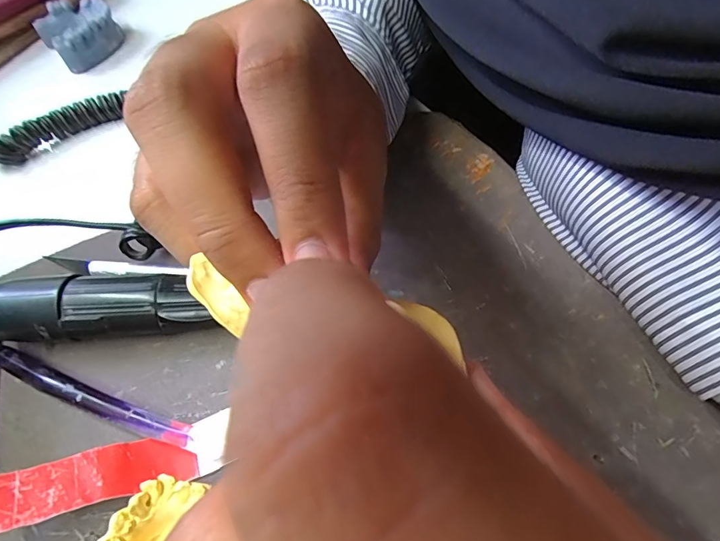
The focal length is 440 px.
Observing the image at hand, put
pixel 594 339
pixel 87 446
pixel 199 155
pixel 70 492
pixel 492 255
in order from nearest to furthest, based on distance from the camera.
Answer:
1. pixel 199 155
2. pixel 70 492
3. pixel 87 446
4. pixel 594 339
5. pixel 492 255

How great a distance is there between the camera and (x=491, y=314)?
199 mm

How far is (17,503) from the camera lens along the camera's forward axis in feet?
0.47

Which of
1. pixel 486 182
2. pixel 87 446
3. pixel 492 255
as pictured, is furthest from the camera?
pixel 486 182

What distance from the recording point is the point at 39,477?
5.87 inches

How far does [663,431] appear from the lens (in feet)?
0.55

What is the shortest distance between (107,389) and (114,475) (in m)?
0.04

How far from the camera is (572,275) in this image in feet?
0.69

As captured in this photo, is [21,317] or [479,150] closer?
[21,317]

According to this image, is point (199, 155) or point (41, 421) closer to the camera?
point (199, 155)

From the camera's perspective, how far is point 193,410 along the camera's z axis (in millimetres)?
178

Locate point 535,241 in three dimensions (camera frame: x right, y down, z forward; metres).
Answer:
(0.087, -0.015, 0.221)

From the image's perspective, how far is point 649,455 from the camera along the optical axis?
0.16m

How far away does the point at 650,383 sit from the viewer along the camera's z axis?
0.585 feet

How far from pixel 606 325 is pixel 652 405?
3.6cm

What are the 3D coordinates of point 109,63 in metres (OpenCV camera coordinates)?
(-0.189, -0.156, 0.329)

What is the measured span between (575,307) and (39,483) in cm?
22.0

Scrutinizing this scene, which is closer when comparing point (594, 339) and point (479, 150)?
point (594, 339)

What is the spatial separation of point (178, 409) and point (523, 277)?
16.3 centimetres

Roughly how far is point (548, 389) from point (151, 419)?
0.511ft

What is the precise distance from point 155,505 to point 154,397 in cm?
5.4

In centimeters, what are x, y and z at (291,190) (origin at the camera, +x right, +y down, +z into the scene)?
(-1.3, -1.5, 8.4)

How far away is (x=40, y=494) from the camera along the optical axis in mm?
145
